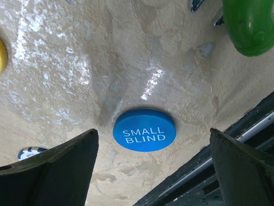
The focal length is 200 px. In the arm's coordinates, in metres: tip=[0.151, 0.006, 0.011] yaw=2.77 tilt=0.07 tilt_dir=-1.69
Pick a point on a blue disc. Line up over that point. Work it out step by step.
Blue disc: pixel (144, 129)
Spot straight below the gripper: (154, 130)
Error right in the image ≈ -0.008 m
Error up in the image ≈ 0.000 m
Image right, in the arm's axes = (cos(yaw), sin(yaw)) = (cos(2.77), sin(2.77)) = (-0.932, 0.363)
Image up, in the arm's axes = (-sin(yaw), cos(yaw)) = (-0.363, -0.932)
Move = error right × image right + error up × image up = -0.008 × (-0.932, 0.363) + 0.000 × (-0.363, -0.932) = (0.007, -0.003) m
Goal = tip + move = (0.151, 0.006) + (0.007, -0.003) = (0.158, 0.003) m
Length of the move = √(0.007² + (-0.003)²) = 0.008 m
Lined up before the move (within 0.02 m)? 0.008 < 0.02, so yes
